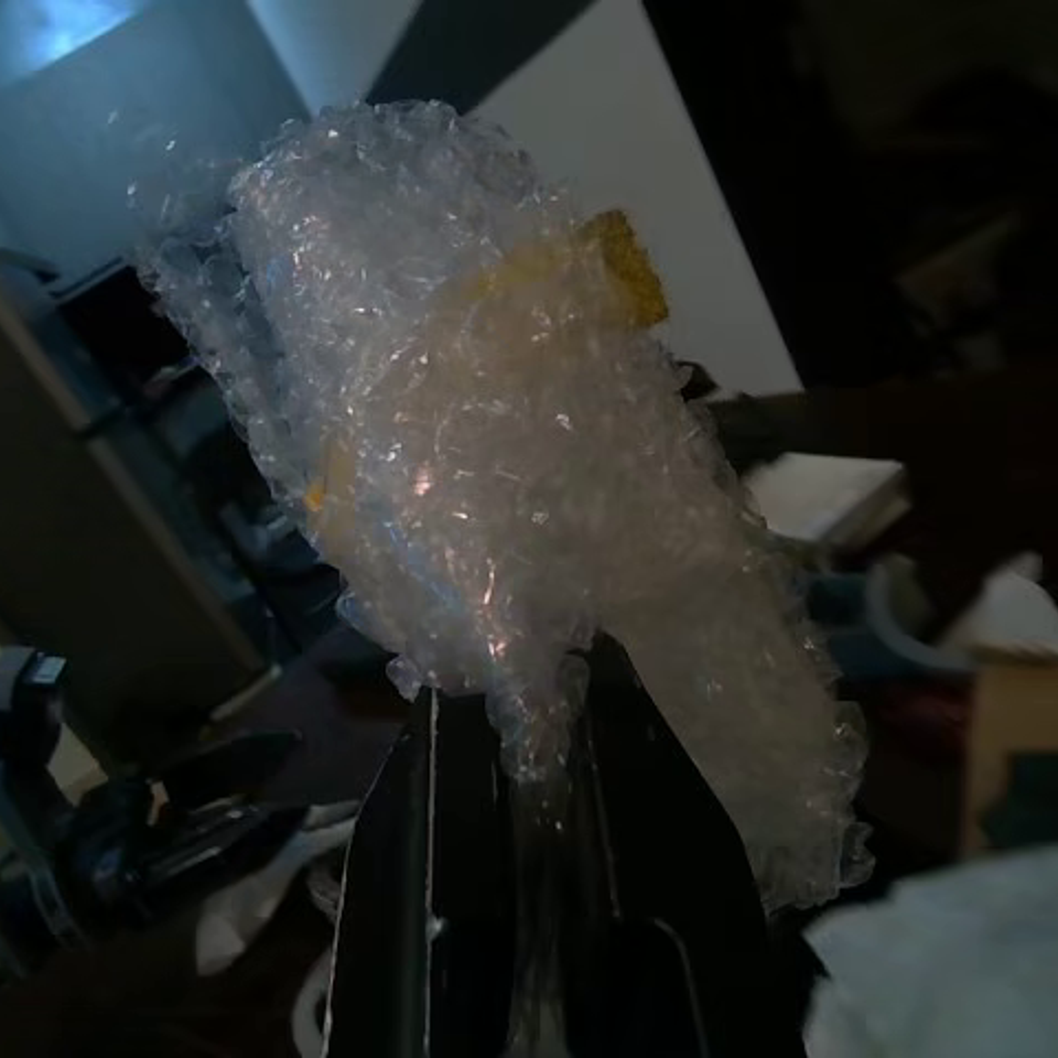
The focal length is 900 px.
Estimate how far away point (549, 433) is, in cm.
10.1
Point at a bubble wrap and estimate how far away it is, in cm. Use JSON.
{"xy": [435, 364], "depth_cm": 10.2}
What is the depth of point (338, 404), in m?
0.106
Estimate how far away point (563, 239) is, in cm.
11.3
